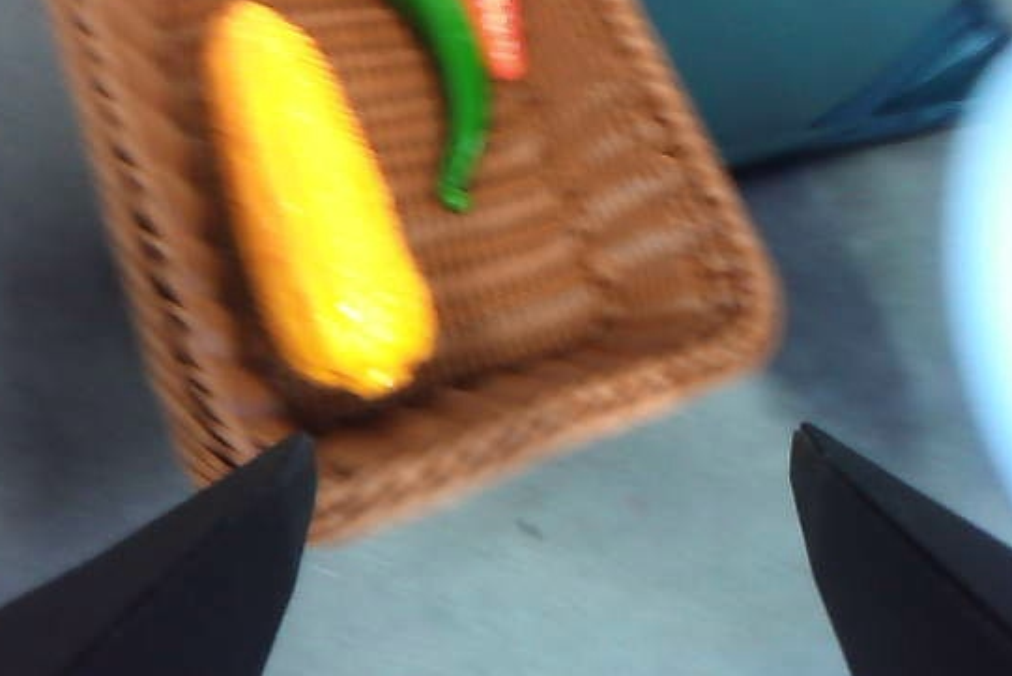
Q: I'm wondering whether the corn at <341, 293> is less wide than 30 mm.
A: no
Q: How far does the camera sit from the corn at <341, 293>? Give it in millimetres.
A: Depth: 254 mm.
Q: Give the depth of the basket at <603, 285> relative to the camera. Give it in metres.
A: Somewhere near 0.336 m.
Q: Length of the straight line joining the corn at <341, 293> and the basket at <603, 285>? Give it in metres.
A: That's roughly 0.117 m.
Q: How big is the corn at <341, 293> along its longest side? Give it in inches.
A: About 5.6 in, I think.
